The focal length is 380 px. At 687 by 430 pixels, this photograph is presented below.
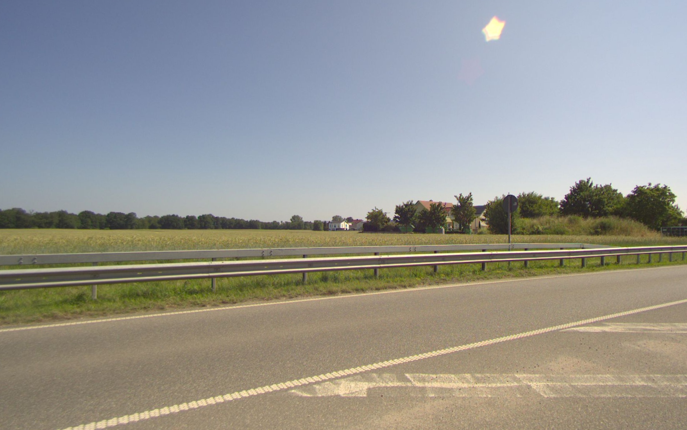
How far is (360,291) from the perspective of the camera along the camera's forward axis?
8.13 meters

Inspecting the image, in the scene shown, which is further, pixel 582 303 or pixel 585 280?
pixel 585 280

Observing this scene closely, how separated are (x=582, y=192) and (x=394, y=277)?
71.1 meters

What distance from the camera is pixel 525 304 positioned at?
682cm

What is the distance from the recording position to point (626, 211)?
5751cm

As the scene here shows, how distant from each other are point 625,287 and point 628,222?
170 ft

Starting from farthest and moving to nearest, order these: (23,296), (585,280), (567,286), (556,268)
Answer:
(556,268) > (585,280) > (567,286) > (23,296)

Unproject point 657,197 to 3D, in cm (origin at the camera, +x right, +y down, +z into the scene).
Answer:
(4355, -228, 5284)

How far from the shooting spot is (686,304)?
696 cm

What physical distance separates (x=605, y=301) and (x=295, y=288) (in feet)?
19.3

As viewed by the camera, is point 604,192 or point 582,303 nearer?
point 582,303

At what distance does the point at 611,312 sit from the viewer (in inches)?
247

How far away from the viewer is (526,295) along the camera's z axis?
7637 mm

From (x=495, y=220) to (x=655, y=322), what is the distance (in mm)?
65063

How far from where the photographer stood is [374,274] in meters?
9.48

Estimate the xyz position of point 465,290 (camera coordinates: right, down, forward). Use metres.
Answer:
(2.62, 1.55, 8.24)

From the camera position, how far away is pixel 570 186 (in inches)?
2753

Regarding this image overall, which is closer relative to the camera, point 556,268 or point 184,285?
point 184,285

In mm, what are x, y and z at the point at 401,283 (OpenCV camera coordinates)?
(1353, 1524, 8913)

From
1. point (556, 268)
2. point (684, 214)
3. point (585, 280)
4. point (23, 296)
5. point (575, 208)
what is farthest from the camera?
point (684, 214)

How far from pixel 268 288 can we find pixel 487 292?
4537mm

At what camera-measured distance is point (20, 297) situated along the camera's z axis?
22.8 feet

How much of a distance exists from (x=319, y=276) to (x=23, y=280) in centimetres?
539
